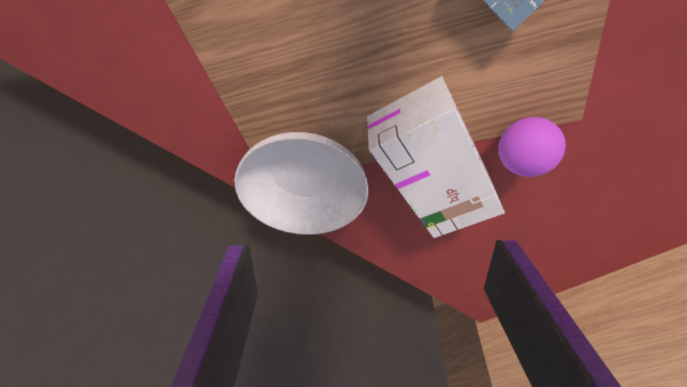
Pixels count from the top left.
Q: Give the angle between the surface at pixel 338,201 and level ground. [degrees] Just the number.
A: 31
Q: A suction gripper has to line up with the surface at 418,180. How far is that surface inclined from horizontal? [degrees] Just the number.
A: 0
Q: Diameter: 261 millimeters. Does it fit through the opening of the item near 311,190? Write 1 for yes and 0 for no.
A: 0
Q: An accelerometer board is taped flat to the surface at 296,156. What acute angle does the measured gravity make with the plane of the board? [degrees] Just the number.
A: 90
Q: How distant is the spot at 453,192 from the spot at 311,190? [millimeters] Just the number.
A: 192
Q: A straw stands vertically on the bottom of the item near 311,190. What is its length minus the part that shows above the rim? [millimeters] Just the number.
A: 37
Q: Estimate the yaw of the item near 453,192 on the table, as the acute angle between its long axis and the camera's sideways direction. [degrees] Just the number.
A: 57
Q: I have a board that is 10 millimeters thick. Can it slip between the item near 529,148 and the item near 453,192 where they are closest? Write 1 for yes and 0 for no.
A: 1
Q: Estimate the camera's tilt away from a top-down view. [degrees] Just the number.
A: 44
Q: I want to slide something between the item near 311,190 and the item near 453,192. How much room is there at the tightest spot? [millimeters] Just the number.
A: 30
